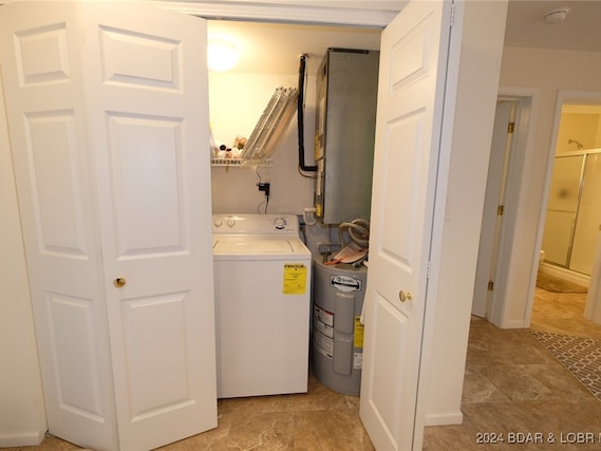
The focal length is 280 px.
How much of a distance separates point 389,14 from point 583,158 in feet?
13.6

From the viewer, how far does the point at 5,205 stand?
118 cm

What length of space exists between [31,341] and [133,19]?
1.50 m

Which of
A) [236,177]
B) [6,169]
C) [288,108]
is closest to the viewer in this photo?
[6,169]

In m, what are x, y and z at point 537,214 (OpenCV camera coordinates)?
(2.02, -0.09, 2.51)

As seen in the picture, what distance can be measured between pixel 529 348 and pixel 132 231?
300 cm

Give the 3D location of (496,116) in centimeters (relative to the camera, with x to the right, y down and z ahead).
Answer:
(177, -98, 264)

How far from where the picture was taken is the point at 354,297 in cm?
170

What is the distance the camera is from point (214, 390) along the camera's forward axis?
4.84ft

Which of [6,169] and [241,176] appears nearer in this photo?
[6,169]

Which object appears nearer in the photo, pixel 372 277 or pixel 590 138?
pixel 372 277

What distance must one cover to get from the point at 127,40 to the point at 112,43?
0.05 m

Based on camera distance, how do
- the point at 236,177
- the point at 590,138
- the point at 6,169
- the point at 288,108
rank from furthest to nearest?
1. the point at 590,138
2. the point at 236,177
3. the point at 288,108
4. the point at 6,169

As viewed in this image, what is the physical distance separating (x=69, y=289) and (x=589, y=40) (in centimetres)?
358

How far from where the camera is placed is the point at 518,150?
245 cm

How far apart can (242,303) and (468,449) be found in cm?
138

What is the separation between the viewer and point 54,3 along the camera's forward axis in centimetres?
102

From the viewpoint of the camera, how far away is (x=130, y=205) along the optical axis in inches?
45.7

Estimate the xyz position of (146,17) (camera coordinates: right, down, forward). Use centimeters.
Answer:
(-60, -81, 108)

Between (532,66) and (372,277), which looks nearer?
(372,277)

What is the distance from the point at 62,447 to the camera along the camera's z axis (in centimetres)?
136

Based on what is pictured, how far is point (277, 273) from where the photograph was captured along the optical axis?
1631 mm

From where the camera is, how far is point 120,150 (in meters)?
1.12
